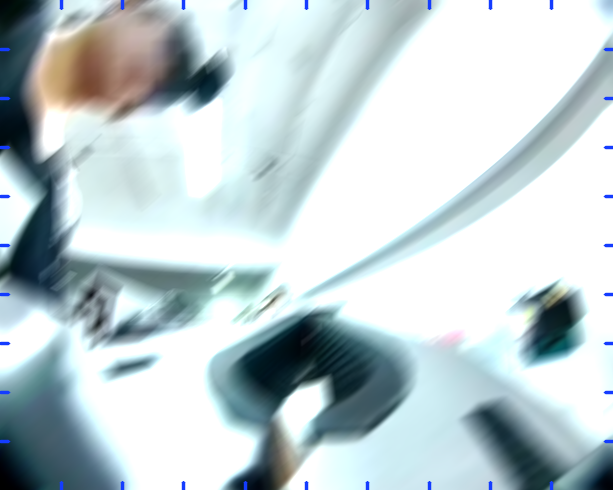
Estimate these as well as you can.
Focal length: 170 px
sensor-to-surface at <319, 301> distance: 240 cm.
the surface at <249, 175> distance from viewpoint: 260 cm.
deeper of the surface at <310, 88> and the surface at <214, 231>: The surface at <214, 231>.
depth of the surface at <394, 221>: 108 cm.
